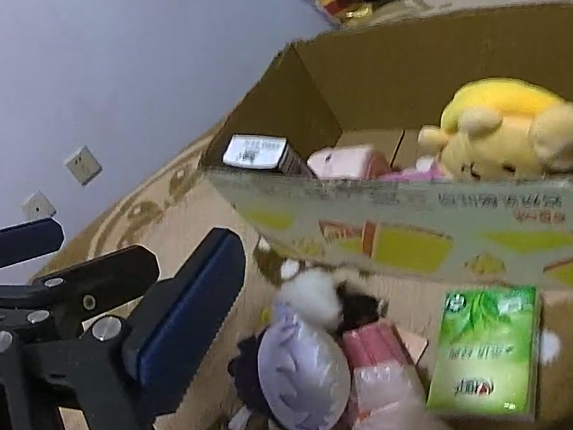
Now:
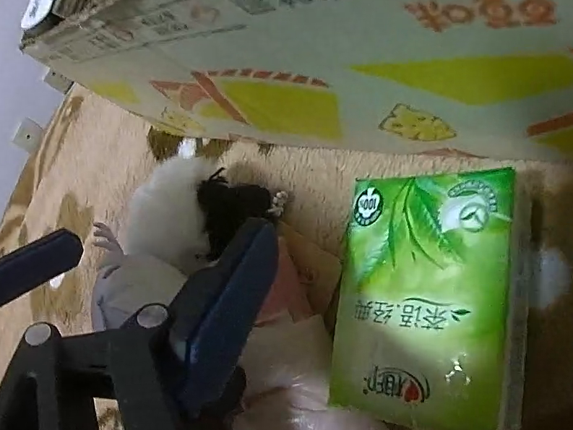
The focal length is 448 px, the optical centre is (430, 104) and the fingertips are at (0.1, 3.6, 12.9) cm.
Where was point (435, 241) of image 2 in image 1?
[496, 317]
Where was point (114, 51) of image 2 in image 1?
[318, 199]
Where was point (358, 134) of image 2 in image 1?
[447, 268]
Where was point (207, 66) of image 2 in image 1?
[384, 219]
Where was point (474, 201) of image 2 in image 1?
[515, 300]
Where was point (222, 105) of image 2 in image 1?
[364, 243]
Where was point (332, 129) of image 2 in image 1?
[432, 265]
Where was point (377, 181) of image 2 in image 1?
[460, 291]
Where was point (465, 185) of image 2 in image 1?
[511, 292]
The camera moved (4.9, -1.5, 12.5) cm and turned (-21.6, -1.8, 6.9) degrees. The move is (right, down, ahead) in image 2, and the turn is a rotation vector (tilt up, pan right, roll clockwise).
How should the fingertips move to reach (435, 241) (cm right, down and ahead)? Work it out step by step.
Same point in image 1: (496, 317)
Lens distortion: too large to triangulate
Estimated depth ~ 11.4 cm
Right of the camera = (x - centre x) * depth / focal length = (435 - 430) * 11.4 / 448 = 0.1 cm
Down from the camera = (y - centre y) * depth / focal length = (241 - 104) * 11.4 / 448 = 3.5 cm
From the fingertips = (right, down, depth) - fingertips = (0.1, 3.5, 11.4) - (0.1, 3.6, 12.9) = (0.0, -0.1, -1.5) cm
Between the fingers? yes
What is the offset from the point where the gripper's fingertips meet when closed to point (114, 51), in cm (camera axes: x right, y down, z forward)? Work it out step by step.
Same point in image 1: (318, 199)
Lens distortion: too large to triangulate
Estimated depth ~ 11.7 cm
Right of the camera ~ -10.2 cm
Down from the camera ~ -1.7 cm
From the fingertips = (right, down, depth) - fingertips = (-10.2, -1.7, 11.7) - (0.1, 3.6, 12.9) = (-10.3, -5.3, -1.2) cm
Between the fingers? no
